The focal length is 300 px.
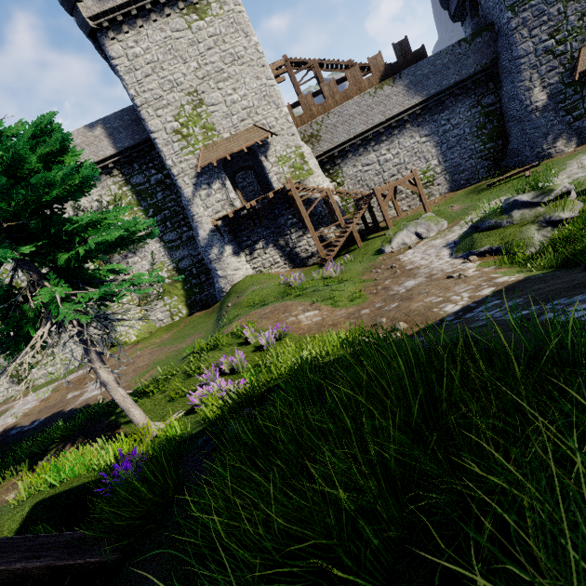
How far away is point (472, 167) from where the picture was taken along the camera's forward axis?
966 inches

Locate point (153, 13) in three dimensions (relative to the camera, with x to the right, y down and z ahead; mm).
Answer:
(-9196, -18497, 19828)

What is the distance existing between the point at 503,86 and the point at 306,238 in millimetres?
18050

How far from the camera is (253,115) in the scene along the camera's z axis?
71.5 feet

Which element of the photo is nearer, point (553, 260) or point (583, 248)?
point (583, 248)

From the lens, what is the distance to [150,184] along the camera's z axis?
79.5 ft

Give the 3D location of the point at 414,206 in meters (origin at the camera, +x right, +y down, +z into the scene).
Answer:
(10.52, -7.44, 25.72)

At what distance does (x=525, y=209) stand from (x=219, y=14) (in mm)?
23202

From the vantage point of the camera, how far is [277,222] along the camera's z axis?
23.6 metres

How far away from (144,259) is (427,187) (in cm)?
2464

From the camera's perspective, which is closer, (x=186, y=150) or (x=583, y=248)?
(x=583, y=248)

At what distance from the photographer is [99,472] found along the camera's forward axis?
4753 millimetres

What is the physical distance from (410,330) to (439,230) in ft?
38.4

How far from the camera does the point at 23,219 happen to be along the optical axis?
6.21 metres

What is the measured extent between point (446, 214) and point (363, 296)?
11.3 metres

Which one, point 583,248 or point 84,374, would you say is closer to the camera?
point 583,248

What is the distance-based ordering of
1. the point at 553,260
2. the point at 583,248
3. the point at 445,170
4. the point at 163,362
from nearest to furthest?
the point at 583,248, the point at 553,260, the point at 163,362, the point at 445,170

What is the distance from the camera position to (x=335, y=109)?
23824mm

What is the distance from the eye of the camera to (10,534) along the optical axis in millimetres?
4900

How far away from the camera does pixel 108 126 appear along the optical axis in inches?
895

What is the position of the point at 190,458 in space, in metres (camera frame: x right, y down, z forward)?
(-1.55, 2.50, 4.51)

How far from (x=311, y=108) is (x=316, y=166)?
539 cm

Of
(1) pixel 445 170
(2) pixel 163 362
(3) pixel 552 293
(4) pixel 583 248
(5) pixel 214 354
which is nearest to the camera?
(3) pixel 552 293
